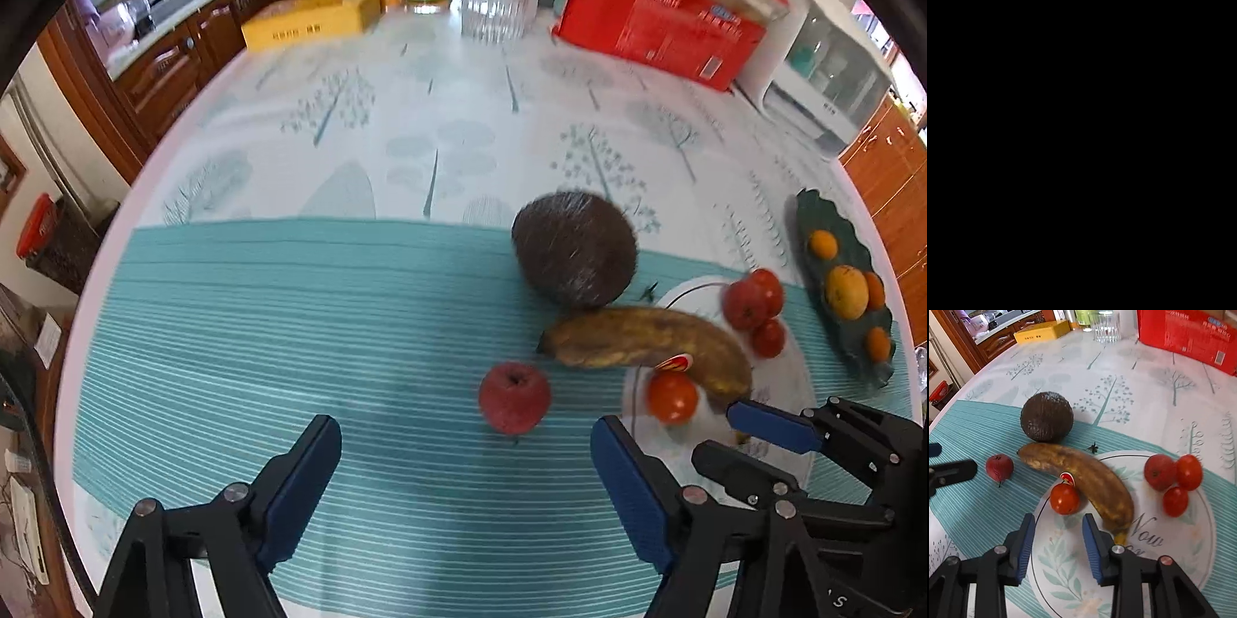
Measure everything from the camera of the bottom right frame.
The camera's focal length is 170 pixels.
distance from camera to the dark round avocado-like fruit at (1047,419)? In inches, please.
6.4 inches

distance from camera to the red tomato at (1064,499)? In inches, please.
5.8 inches

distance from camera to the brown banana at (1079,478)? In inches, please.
5.6 inches

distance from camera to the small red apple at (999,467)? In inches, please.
7.1 inches

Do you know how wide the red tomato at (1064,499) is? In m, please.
0.029 metres

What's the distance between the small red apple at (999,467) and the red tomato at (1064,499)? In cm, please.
8.5 centimetres

